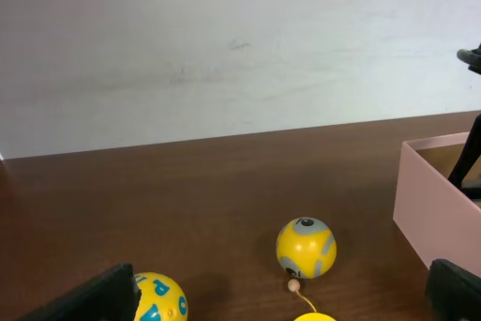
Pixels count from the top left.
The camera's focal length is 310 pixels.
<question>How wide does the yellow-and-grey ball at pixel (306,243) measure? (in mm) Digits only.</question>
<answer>54</answer>
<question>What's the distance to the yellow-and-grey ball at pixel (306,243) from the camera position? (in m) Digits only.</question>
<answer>0.268</answer>
